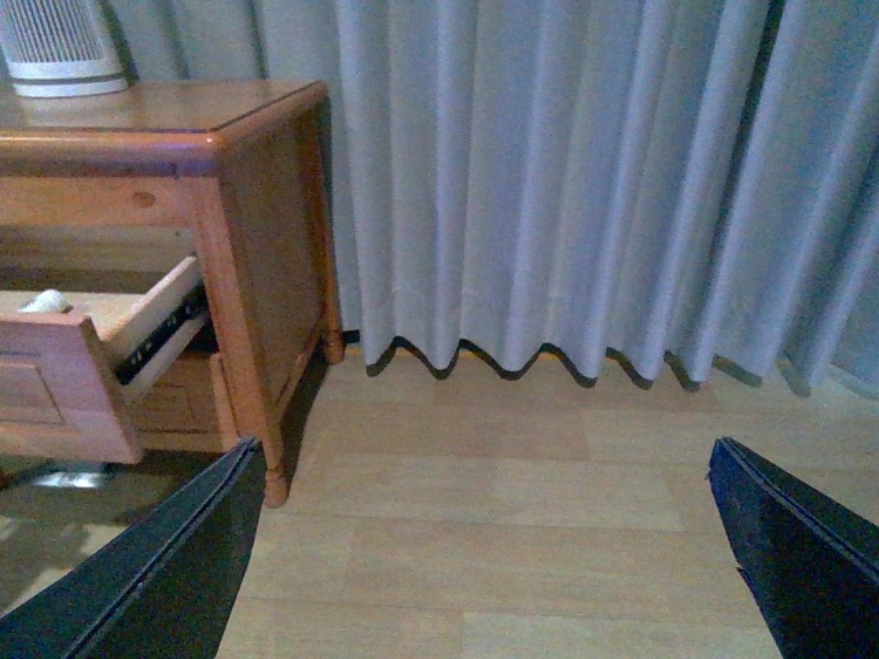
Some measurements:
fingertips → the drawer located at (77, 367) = 391mm.
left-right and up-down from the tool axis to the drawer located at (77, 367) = 267mm left, then 143mm down.
